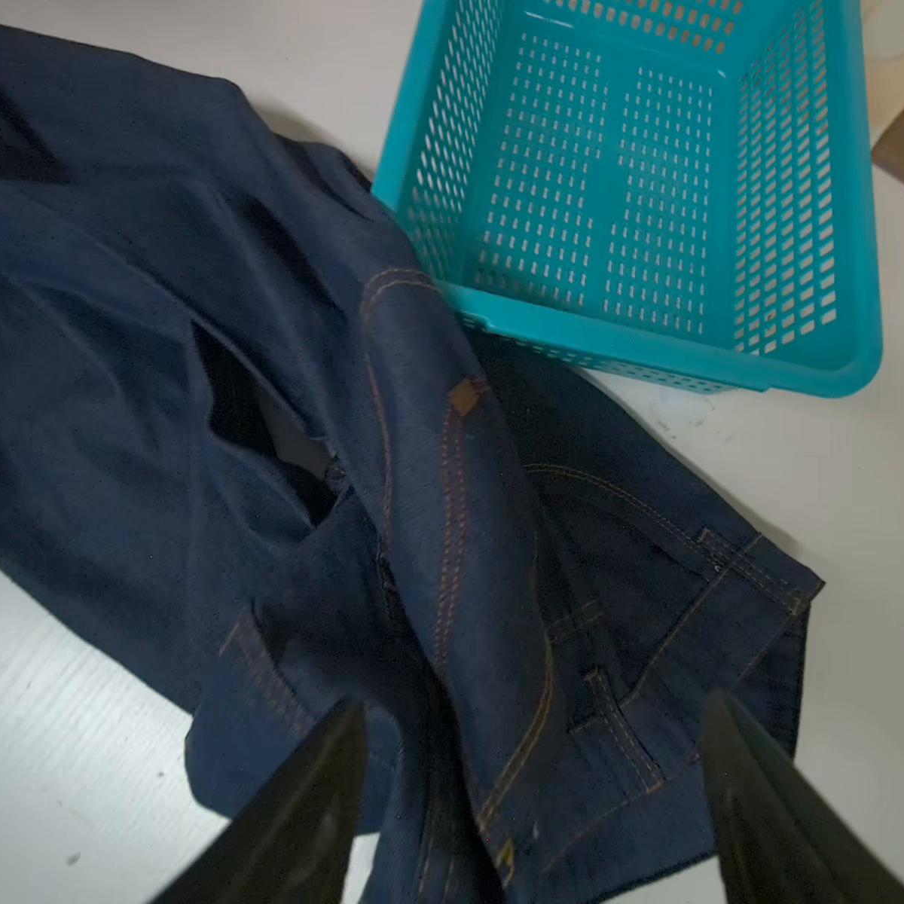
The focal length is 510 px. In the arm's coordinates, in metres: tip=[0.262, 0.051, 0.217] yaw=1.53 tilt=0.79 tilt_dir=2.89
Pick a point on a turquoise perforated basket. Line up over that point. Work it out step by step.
Turquoise perforated basket: pixel (622, 183)
Where the gripper would land: (476, 679)
Gap right in the picture ~ 0.116 m
Gap up in the picture ~ 0.308 m
Picture right, in the arm's axes = (cos(yaw), sin(yaw)) = (cos(1.53), sin(1.53)) = (0.041, 0.999)
Picture up, in the arm's axes = (-sin(yaw), cos(yaw)) = (-0.999, 0.041)
Move = gap right * picture right + gap up * picture up = 0.116 * (0.041, 0.999) + 0.308 * (-0.999, 0.041) = (-0.303, 0.129) m
New position = tip + move = (0.262, 0.051) + (-0.303, 0.129) = (-0.041, 0.180) m
Distance to move = sqrt((-0.303)**2 + 0.129**2) = 0.329 m
Already lined up (within 0.02 m)? 0.329 >= 0.02, so no
